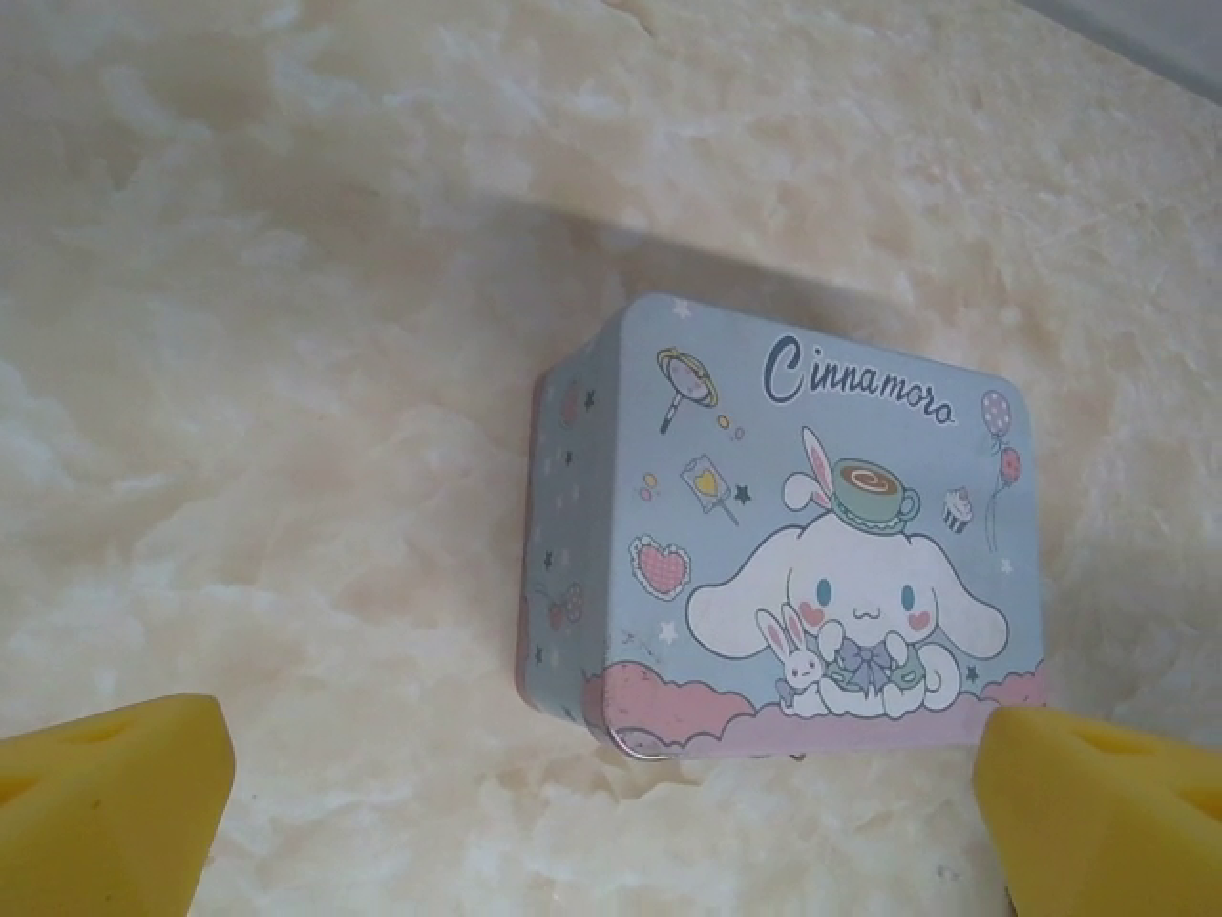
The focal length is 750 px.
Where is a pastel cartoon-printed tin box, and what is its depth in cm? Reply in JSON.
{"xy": [783, 558], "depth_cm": 22.1}
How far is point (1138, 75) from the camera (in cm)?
51.2
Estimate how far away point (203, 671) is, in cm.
21.7
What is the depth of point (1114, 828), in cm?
7.1
